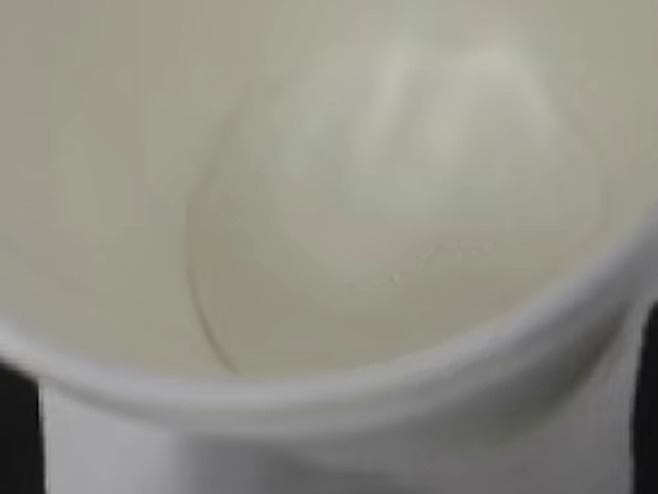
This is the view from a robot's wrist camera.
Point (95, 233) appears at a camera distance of 130 mm.
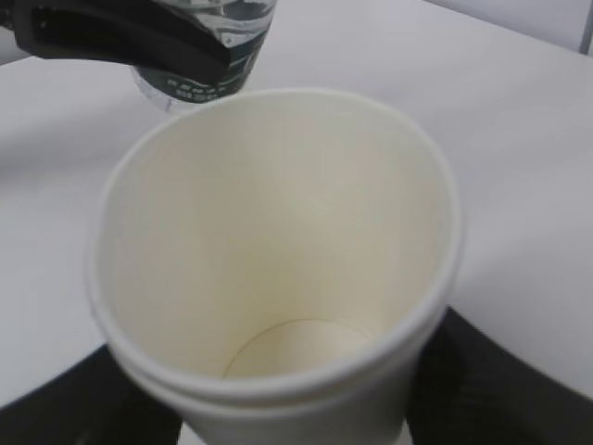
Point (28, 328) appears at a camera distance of 235 mm.
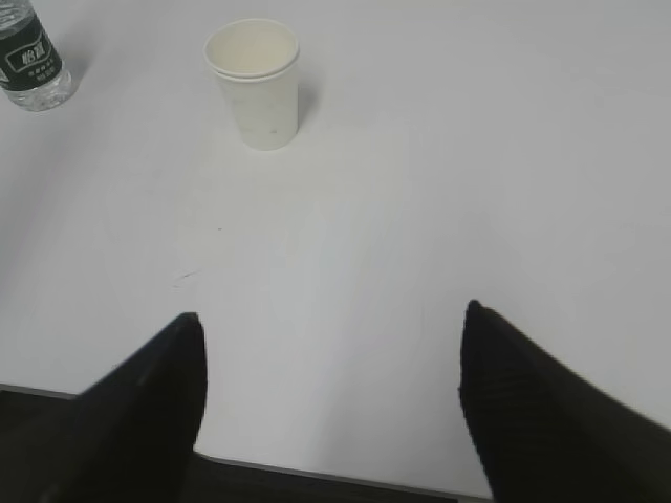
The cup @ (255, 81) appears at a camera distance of 384 mm.
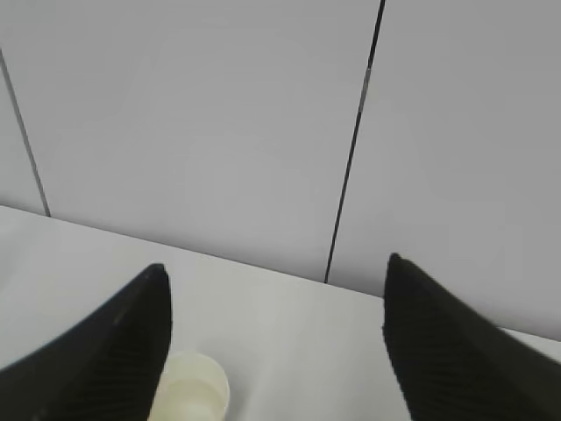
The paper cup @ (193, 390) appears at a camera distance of 402 mm.
